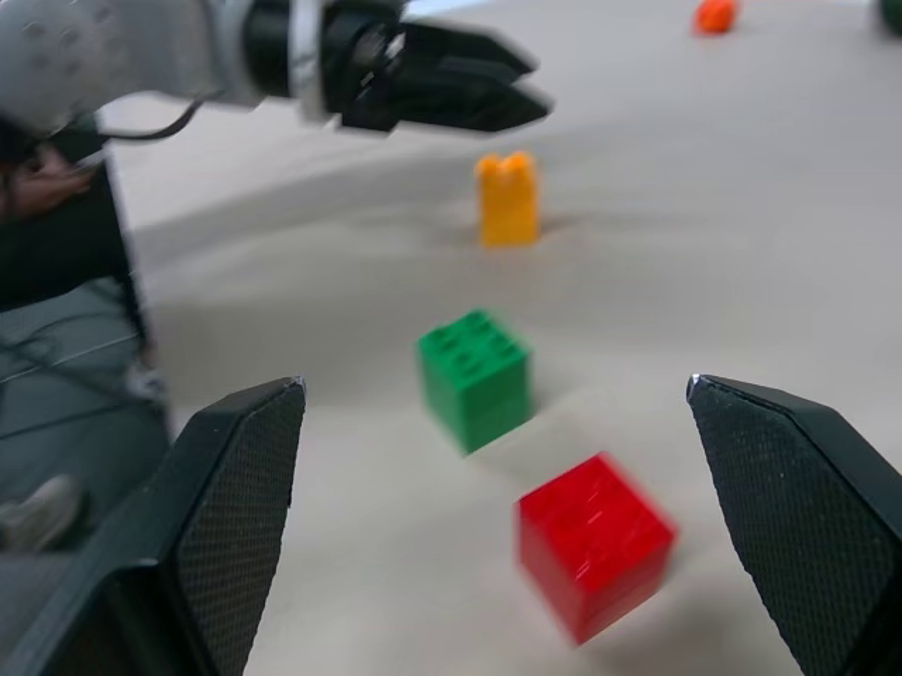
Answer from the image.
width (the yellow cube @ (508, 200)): 1.2 inches
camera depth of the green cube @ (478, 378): 7.1 inches
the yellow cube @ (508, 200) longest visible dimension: 1.8 inches
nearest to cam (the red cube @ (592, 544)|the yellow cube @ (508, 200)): the red cube
